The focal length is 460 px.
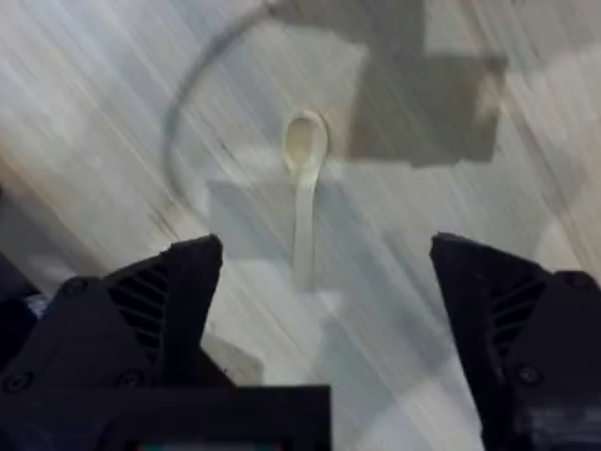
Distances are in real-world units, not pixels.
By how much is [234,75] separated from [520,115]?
14.5cm

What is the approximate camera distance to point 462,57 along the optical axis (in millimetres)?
213

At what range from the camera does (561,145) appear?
225 millimetres

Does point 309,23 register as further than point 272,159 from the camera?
No

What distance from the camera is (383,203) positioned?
25.4 centimetres

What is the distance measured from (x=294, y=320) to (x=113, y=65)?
183mm

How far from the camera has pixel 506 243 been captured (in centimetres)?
25.5

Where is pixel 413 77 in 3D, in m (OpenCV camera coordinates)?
(0.056, -0.073, 0.221)

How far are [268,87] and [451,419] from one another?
261 mm

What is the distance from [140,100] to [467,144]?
174mm

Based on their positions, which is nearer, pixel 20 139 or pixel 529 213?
pixel 529 213

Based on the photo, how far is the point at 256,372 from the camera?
331 millimetres

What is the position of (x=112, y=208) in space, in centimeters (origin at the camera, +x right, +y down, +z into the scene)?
(-11.3, -1.0, 28.2)

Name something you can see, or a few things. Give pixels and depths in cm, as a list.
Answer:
- pale wooden spoon [302,188]: 25.7 cm

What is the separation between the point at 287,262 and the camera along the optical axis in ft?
0.925

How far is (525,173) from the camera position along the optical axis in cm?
23.4

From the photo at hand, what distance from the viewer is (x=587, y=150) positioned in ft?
0.736
